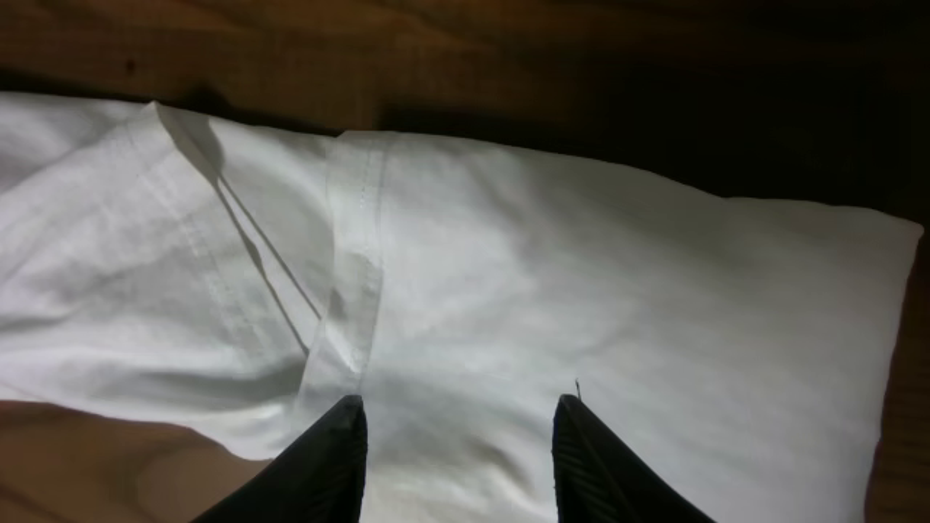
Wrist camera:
Fingertips: closer than 300 mm to the white fabric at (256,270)? -> yes
